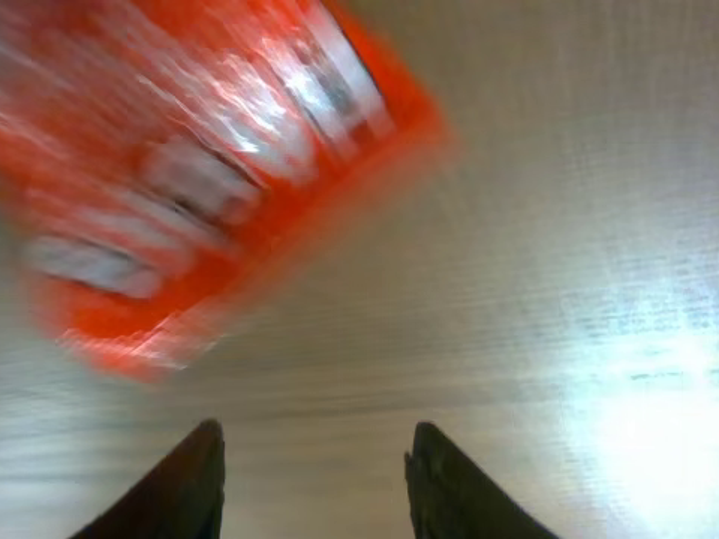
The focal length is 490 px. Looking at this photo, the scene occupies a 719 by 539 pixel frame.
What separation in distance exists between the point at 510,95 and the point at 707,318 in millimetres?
88

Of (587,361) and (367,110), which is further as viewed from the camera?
(587,361)

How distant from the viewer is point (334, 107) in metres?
0.13

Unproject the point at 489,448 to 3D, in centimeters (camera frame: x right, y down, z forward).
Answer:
(4.2, 5.9, 16.4)

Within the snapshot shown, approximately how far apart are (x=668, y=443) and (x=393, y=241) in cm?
11.2

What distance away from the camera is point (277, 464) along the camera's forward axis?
0.545 feet

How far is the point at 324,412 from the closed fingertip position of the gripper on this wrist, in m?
0.07

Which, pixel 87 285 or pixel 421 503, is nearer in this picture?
pixel 421 503

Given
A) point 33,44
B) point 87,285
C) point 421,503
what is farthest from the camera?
point 87,285

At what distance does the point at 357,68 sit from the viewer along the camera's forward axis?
0.401 ft

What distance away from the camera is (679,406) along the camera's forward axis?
15.9cm

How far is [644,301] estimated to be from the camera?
14.6 cm

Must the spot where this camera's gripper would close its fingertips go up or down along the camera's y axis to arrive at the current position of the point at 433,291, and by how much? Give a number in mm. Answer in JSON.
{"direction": "up", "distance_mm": 28}

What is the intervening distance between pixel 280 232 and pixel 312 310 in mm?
26

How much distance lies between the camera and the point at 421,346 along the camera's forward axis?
150 millimetres

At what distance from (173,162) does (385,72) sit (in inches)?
2.40

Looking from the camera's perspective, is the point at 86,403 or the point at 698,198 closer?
the point at 698,198

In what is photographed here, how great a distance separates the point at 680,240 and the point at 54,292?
7.17 inches

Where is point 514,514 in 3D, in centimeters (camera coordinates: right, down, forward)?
(1.9, 3.1, 6.3)

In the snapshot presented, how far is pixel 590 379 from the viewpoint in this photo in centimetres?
15.5

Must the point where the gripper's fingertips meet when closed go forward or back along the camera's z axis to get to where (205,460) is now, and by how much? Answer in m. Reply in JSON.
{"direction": "back", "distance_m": 0.017}

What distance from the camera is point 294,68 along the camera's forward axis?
0.12 metres

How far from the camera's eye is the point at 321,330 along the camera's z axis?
148 millimetres

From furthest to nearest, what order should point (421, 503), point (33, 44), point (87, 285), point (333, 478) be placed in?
point (333, 478) > point (87, 285) > point (33, 44) > point (421, 503)

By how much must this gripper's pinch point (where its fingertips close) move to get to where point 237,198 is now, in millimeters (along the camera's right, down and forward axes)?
(-25, -54, 39)

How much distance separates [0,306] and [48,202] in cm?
4.1

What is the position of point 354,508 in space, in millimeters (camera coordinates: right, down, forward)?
(-2, 85, 173)
